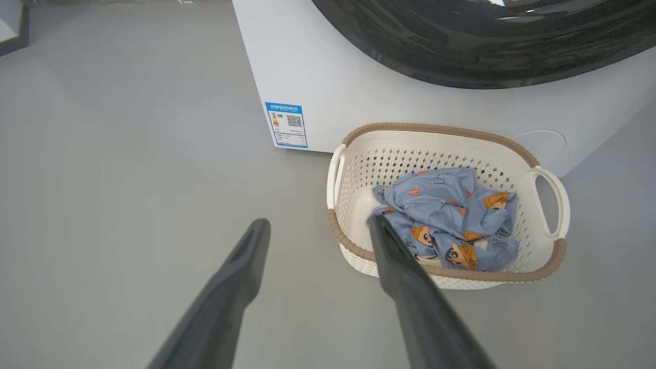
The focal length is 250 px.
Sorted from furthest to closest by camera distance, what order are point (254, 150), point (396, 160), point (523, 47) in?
point (254, 150)
point (396, 160)
point (523, 47)

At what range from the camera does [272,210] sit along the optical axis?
45.7 centimetres

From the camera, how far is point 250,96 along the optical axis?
630 millimetres

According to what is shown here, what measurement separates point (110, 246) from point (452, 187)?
0.572 m

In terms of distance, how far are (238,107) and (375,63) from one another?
0.394m

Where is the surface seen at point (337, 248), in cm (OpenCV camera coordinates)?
(1.7, 11.4, 41.8)

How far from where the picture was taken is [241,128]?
0.573 metres

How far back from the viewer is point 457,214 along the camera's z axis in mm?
349

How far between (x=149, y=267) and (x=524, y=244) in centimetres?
55.7

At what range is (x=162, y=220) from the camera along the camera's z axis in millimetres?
451

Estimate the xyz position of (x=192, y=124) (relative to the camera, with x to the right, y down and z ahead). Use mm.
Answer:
(-312, -128, 585)

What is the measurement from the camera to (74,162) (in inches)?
20.81

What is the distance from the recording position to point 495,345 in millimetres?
334

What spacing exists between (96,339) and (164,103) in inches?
20.28

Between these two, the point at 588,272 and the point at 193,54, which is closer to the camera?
the point at 588,272

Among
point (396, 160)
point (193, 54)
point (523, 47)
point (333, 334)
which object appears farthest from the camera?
point (193, 54)

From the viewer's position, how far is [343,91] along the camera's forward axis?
0.379m

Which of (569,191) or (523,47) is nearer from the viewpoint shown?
(523,47)

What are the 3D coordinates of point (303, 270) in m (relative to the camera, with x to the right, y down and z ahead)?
(-0.037, 0.143, 0.399)

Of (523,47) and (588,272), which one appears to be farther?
(588,272)

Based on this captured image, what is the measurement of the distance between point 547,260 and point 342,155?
27.4 centimetres

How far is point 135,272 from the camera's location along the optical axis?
0.400 metres

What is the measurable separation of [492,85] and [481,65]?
0.102 feet
